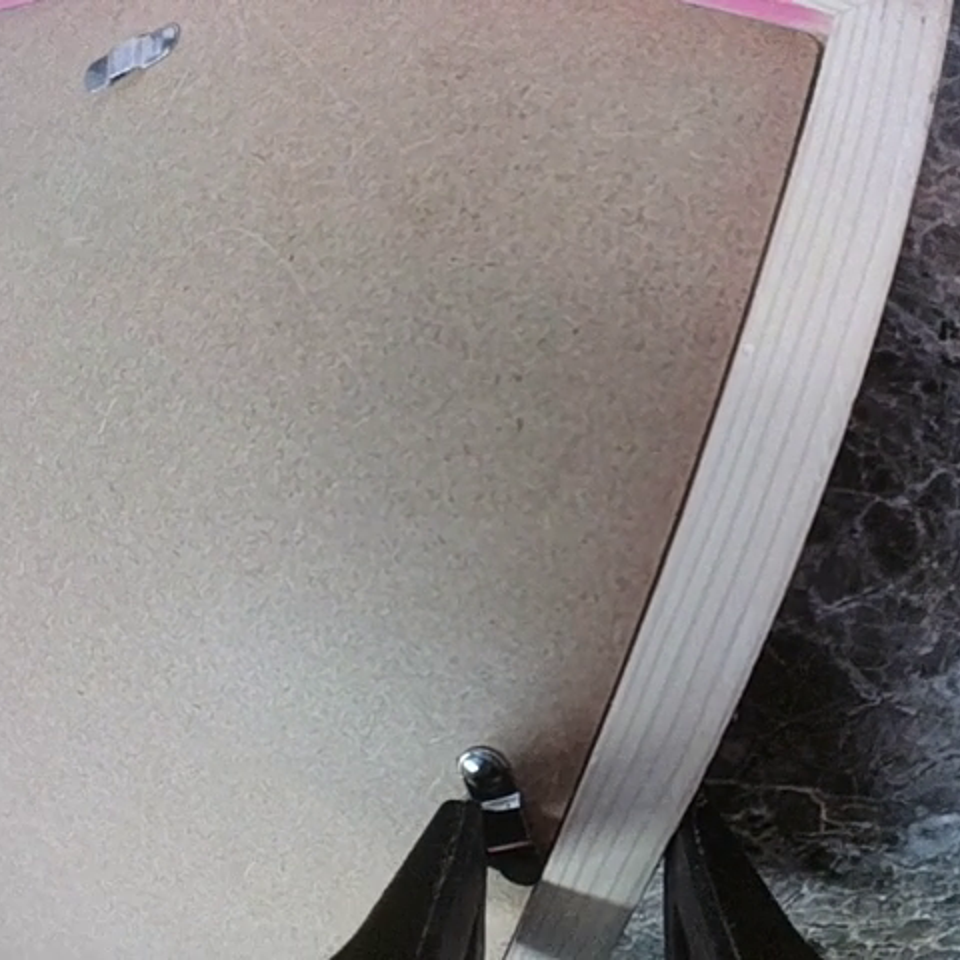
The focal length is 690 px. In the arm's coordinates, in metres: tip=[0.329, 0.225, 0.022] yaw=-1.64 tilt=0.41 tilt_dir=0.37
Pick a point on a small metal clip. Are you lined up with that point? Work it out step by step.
Small metal clip: at (141, 51)
Going straight down, the gripper lands at: (576, 828)
Error right in the image ≈ -0.087 m
Error up in the image ≈ 0.138 m
Image right, in the arm's axes = (cos(yaw), sin(yaw)) = (cos(-1.64), sin(-1.64)) = (-0.069, -0.998)
Image up, in the arm's axes = (-sin(yaw), cos(yaw)) = (0.998, -0.069)
Move = error right * image right + error up * image up = -0.087 * (-0.069, -0.998) + 0.138 * (0.998, -0.069) = (0.144, 0.077) m
Goal = tip + move = (0.329, 0.225) + (0.144, 0.077) = (0.473, 0.302) m
Distance to move = sqrt(0.144^2 + 0.077^2) = 0.163 m
Lined up (within 0.02 m)? 0.163 >= 0.02, so no
